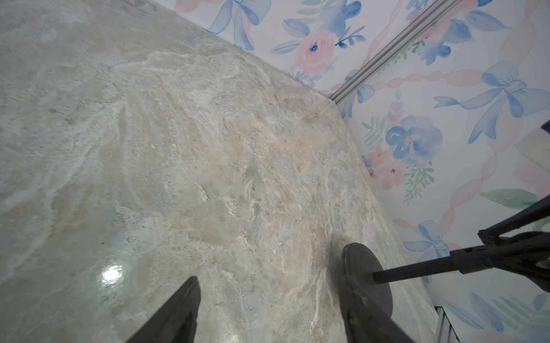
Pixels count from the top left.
**If the gripper were to line up with the thin black rod near <442, 265>, would it shift left or right?**
right

**How far away along the pointing direction is the thin black rod near <442, 265> from the gripper fingertips (centimetres)?**
10.6cm

